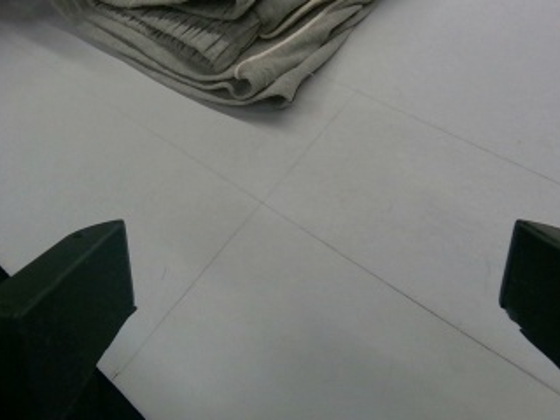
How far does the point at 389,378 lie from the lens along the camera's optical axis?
159 mm

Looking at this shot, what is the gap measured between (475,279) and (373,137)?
0.300 ft

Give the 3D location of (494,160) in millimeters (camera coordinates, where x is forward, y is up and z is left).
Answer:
(201, 27, -114)

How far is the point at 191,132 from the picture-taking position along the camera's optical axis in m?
0.23

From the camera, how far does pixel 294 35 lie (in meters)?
0.23

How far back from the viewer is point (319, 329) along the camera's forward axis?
6.74 inches

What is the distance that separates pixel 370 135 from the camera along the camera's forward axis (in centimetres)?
21.6

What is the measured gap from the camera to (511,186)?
0.635 feet

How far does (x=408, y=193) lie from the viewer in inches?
7.78

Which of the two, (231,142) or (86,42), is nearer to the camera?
(231,142)

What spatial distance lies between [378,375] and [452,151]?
4.84 inches

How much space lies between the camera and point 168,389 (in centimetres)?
16.6

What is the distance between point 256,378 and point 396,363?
0.06 m

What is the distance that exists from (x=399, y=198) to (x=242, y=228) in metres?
0.08

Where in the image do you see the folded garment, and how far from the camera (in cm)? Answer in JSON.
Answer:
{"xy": [233, 41], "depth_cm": 22.2}

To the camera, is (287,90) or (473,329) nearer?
(473,329)

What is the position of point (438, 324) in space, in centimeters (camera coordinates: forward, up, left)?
(16.7, -5.0, -7.0)

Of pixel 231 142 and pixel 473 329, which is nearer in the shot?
pixel 473 329
